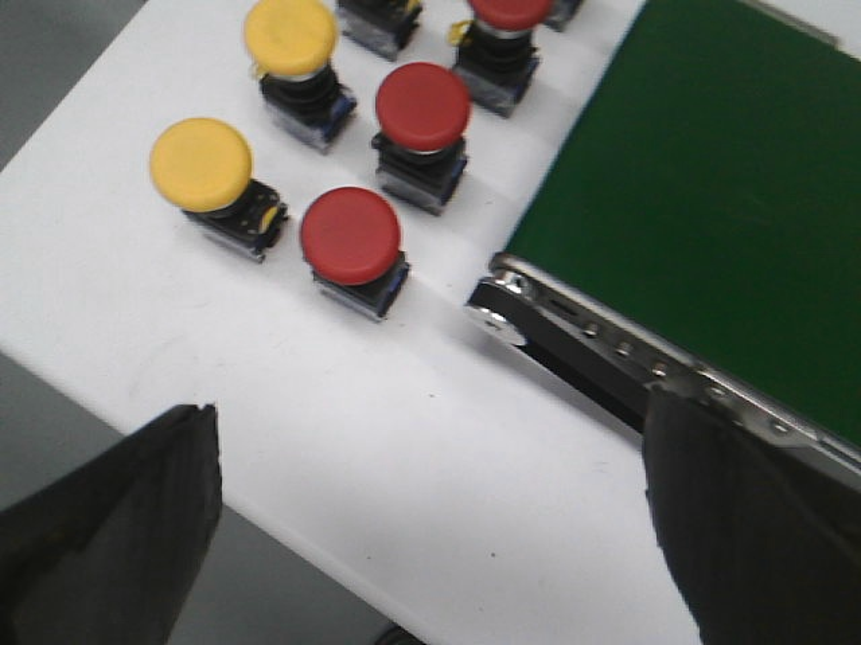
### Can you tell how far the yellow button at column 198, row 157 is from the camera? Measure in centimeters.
24.9

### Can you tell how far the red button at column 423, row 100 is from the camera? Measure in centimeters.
26.0

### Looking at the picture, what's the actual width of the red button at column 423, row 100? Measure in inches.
1.5

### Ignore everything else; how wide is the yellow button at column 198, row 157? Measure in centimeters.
3.7

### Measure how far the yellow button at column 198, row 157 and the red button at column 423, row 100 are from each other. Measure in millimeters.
89

